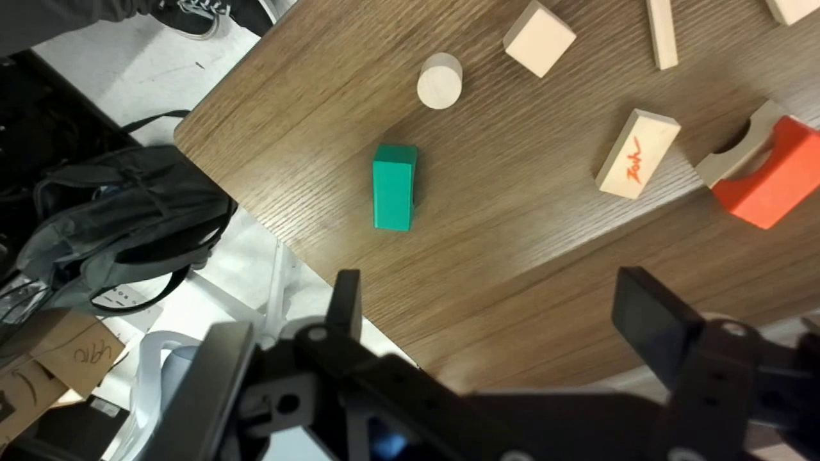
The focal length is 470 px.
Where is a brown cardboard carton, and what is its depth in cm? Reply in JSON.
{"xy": [77, 371], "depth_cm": 121.6}
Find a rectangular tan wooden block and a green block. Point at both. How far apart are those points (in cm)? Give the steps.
Rectangular tan wooden block: at (642, 146), depth ≈ 32.4 cm
Green block: at (393, 192), depth ≈ 34.8 cm
Difference across the image ≈ 17.5 cm
Depth difference = 34.8 - 32.4 = 2.4 cm
Distance = √(difference across the image² + depth difference²) = √(17.5² + 2.4²) = 17.7 cm
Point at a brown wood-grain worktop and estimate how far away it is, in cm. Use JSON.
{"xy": [499, 218], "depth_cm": 38.8}
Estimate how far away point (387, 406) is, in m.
0.083
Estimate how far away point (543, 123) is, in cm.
33.6
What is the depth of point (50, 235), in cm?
84.2
